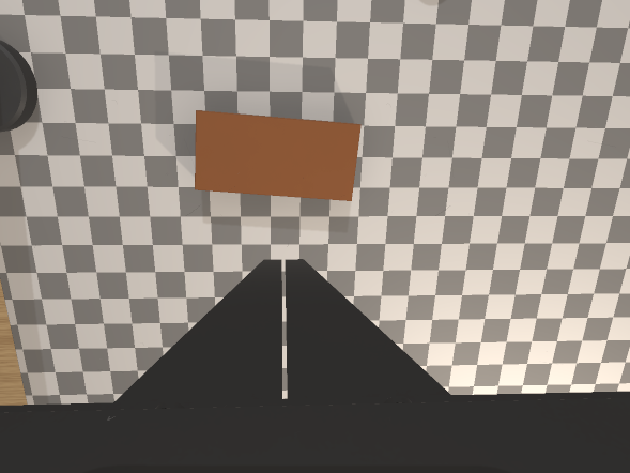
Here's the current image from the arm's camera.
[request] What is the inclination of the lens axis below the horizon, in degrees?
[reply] 70
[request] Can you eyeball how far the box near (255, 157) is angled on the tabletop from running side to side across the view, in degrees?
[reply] 6
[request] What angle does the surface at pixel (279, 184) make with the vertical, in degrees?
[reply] 90
